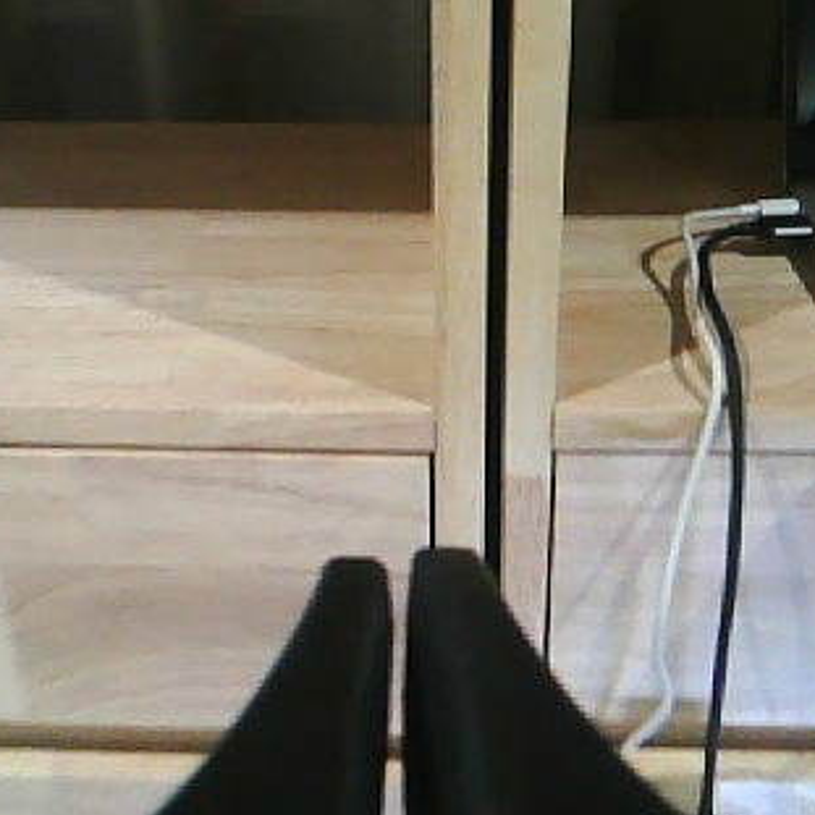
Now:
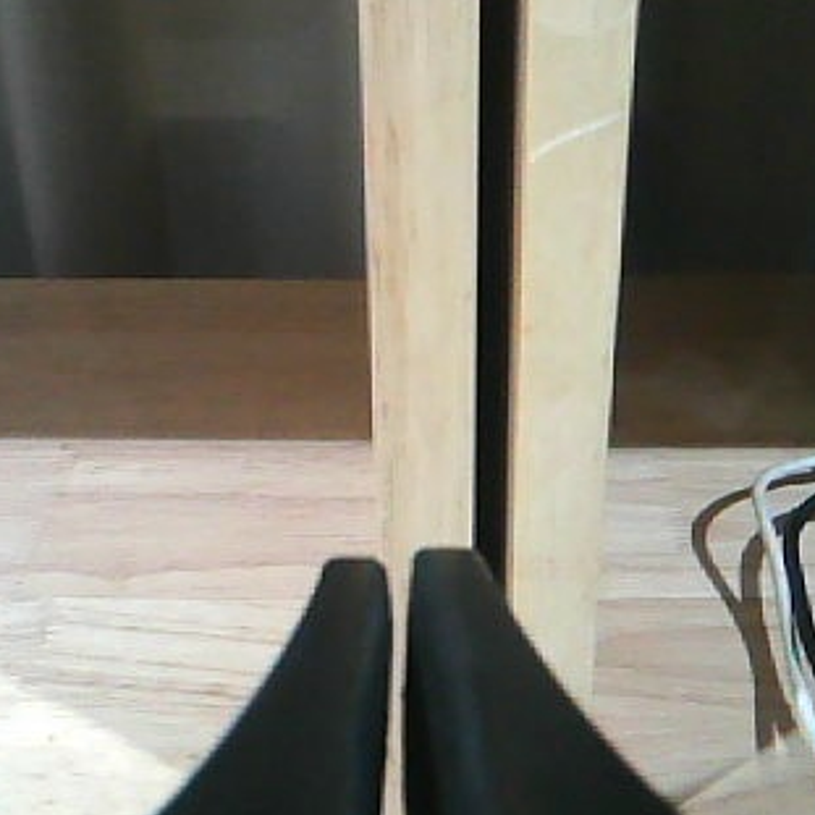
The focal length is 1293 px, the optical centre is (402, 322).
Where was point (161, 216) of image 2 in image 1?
[247, 90]
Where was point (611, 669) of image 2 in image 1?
[580, 322]
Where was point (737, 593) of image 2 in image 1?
[668, 287]
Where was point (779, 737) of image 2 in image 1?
[685, 351]
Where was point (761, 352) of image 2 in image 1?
[704, 166]
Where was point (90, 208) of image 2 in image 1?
[192, 83]
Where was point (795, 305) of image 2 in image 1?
[734, 139]
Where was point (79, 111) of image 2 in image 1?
[187, 4]
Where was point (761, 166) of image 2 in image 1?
[718, 49]
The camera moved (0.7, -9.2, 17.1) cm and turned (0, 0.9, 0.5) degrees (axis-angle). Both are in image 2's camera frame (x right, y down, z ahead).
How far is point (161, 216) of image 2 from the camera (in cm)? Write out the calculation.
Match in image 1: (247, 90)
Lens distortion: small
With the camera's turn undone = (247, 90) rotated by (0, -0.9, -0.5) degrees = (224, 91)
Parallax in y = 91 - 216 = -125 px
Pixels from centre = 91 - 322 = -231 px
Depth = (focal length * move down - pixels from centre * move ahead) / parallax = (1293 * (-9.2) - (-231) * 17.1) / (-125) = (-11895.6 - (-3950.1)) / (-125) = -7945.5 / (-125) = 63.6 cm
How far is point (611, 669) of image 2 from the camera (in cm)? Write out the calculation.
Match in image 1: (580, 322)
Lens distortion: small
With the camera's turn undone = (580, 322) rotated by (0, -0.9, -0.5) degrees = (559, 321)
Parallax in y = 321 - 669 = -348 px
Pixels from centre = 321 - 322 = -1 px
Depth = (focal length * move down - pixels from centre * move ahead) / parallax = (1293 * (-9.2) - (-1) * 17.1) / (-348) = (-11895.6 - (-17.1)) / (-348) = -11878.5 / (-348) = 34.1 cm
